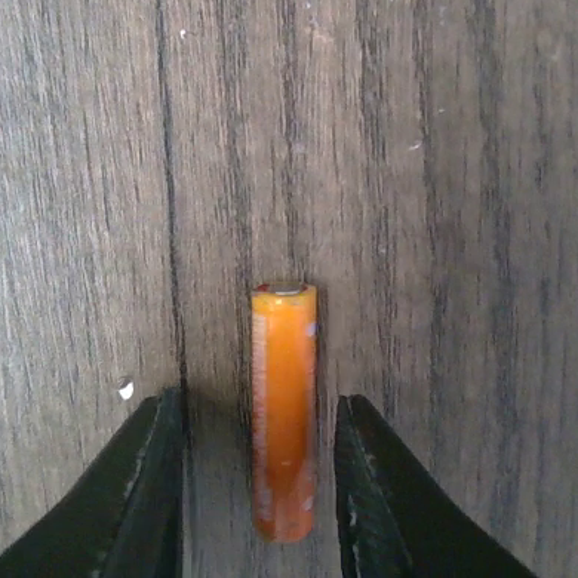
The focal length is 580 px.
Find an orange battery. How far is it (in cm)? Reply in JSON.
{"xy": [283, 408], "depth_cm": 9.5}
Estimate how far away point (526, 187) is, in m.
0.103
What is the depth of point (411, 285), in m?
0.102
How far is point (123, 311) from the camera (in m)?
0.096
